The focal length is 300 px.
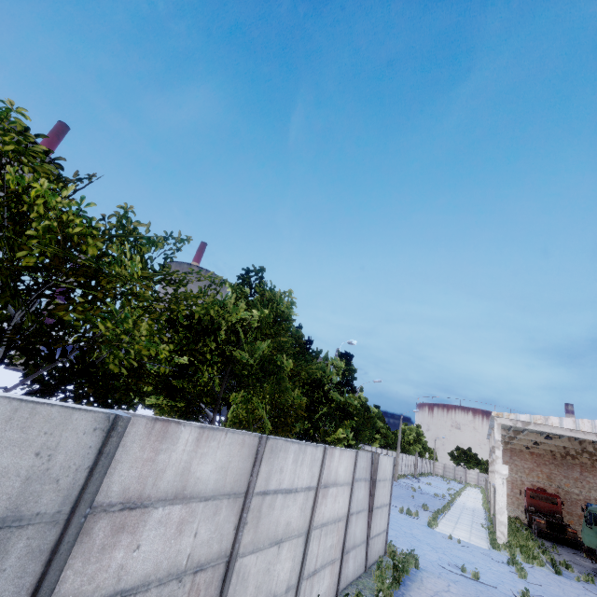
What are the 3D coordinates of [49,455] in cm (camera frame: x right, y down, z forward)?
(-222, 140, 266)

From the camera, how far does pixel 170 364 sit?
729 centimetres

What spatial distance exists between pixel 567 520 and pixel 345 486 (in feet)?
133

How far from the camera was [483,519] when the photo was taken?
28938 mm

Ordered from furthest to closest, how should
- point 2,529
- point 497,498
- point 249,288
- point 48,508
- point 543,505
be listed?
point 543,505 > point 497,498 > point 249,288 > point 48,508 > point 2,529

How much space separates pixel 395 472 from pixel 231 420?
45231 millimetres

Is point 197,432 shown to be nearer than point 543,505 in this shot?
Yes

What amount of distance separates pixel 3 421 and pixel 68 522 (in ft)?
3.92

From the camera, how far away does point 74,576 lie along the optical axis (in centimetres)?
294

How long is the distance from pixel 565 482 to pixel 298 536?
4319cm

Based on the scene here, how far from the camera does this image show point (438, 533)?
61.6 feet

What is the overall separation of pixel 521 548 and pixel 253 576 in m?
23.0

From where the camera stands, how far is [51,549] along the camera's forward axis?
8.86ft

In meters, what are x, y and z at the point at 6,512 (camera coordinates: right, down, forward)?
(-2.38, 1.75, 2.43)

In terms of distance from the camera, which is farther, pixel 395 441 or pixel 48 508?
pixel 395 441

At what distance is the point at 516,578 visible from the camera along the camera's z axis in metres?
13.8

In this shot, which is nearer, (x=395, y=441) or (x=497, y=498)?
(x=497, y=498)

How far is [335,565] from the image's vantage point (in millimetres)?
8258

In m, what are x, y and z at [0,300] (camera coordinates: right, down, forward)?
(-4.46, 0.03, 4.47)

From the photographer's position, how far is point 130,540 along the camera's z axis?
11.2ft

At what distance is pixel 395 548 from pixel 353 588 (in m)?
4.46

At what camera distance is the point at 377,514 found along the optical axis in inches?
458

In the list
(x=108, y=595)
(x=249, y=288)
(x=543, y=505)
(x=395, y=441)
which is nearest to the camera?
(x=108, y=595)
